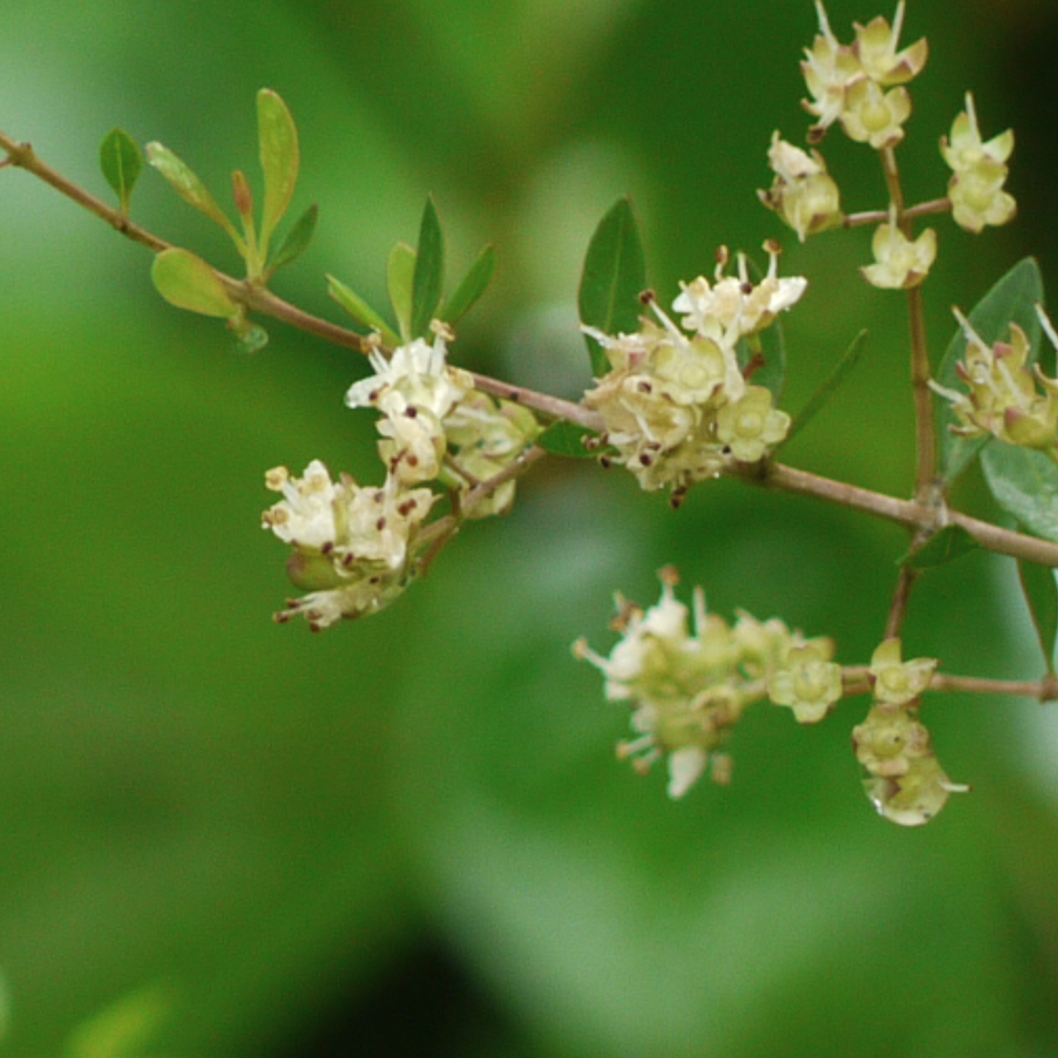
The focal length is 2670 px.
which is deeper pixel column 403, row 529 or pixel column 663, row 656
Pixel column 663, row 656.
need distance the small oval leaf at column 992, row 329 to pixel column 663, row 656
3.9 cm.
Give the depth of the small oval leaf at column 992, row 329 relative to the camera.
21.6 cm.
